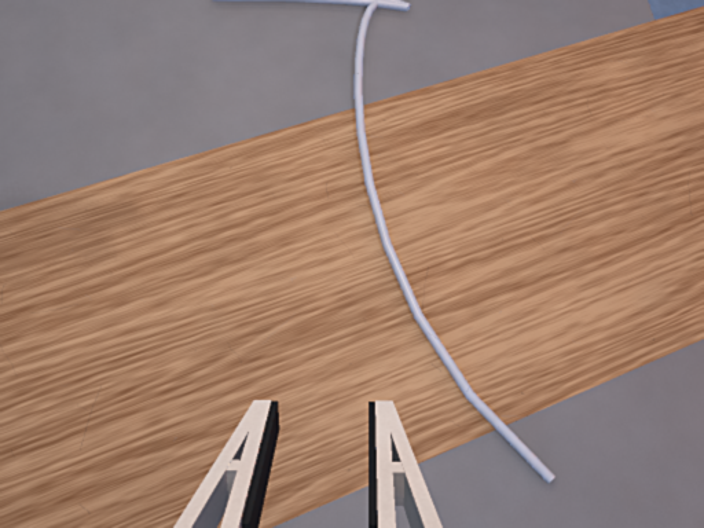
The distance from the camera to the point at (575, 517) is 30.9cm.
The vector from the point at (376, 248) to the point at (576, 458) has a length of 15.4cm.
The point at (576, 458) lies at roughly 32.0cm from the camera.
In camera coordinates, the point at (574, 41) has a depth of 43.3cm.
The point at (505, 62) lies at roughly 42.1cm from the camera.
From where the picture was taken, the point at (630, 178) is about 39.1cm away.
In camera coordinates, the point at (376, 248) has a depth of 35.8cm.
